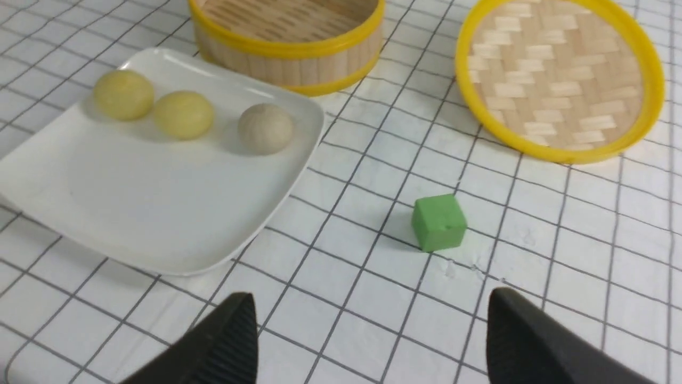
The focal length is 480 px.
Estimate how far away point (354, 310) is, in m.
0.371
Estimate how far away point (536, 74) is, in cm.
52.8
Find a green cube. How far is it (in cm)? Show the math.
Location: (439, 222)
Edge pixels: (433, 196), (444, 248)
Size in pixels = √((444 - 433)² + (248 - 196)²) = 53 px
Physical size ≈ 4.5 cm
Distance = focal length · physical size / size in pixels = 480 · 4.5 / 53 = 40.8 cm
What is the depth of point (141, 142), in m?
0.466
